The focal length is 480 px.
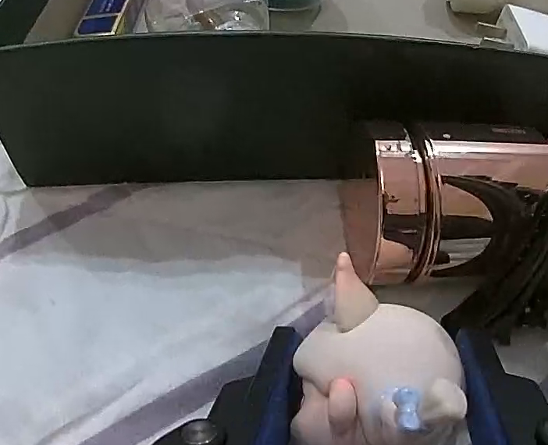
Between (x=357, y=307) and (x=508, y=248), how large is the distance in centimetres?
4.3

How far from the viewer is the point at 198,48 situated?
11.0cm

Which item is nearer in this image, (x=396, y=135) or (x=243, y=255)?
(x=396, y=135)

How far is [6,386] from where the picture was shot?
111 mm

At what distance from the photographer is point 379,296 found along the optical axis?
131 mm

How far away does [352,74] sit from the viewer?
0.118m

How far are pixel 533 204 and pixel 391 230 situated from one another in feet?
0.127

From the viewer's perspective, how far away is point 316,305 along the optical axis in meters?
0.129

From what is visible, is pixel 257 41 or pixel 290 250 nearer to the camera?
pixel 257 41

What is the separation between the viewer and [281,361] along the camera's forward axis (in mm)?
101

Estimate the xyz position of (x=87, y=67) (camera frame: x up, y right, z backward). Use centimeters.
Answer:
(3.8, -4.9, -11.3)

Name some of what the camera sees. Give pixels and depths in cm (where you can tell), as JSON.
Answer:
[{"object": "glass bowl", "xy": [207, 4]}, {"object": "rose-gold cylinder", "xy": [441, 203], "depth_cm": 10.7}, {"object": "small doll", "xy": [363, 437], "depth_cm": 8.8}, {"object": "dark green box", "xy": [168, 109], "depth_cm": 12.6}]

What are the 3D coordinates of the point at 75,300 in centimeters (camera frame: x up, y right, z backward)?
(-2.1, -5.7, -12.6)

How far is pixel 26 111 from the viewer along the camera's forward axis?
0.402 feet

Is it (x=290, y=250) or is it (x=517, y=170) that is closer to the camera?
(x=517, y=170)

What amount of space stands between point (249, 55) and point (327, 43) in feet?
0.063

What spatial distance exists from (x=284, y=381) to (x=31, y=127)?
10.0 cm

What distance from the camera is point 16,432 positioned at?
10.4 cm
